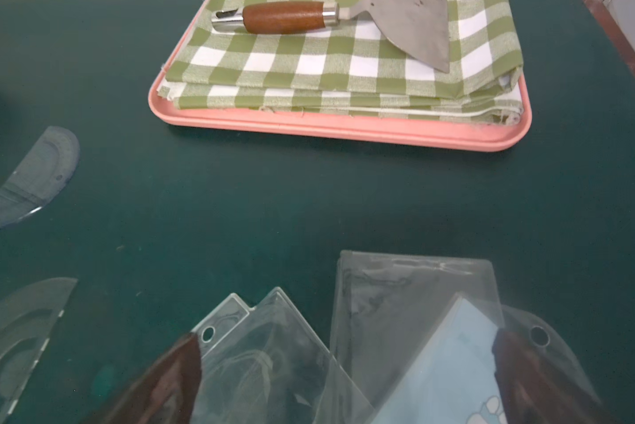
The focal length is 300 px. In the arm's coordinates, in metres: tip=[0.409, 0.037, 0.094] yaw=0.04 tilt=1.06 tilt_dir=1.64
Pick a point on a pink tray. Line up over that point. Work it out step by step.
Pink tray: at (447, 135)
Spot straight below the gripper: (352, 368)
Gap right in the image ≈ 0.074 m
Gap up in the image ≈ 0.145 m
Image right, in the arm's axes = (cos(yaw), sin(yaw)) = (cos(0.04), sin(0.04)) = (0.999, 0.040)
Image up, in the arm's axes = (-sin(yaw), cos(yaw)) = (-0.040, 0.999)
Move = gap right × image right + gap up × image up = 0.074 × (0.999, 0.040) + 0.145 × (-0.040, 0.999) = (0.068, 0.148) m
New position = tip + move = (0.409, 0.037) + (0.068, 0.148) = (0.477, 0.185) m
Length of the move = √(0.068² + 0.148²) = 0.163 m
Lined up to begin with (within 0.02 m)? 0.163 ≥ 0.02, so no
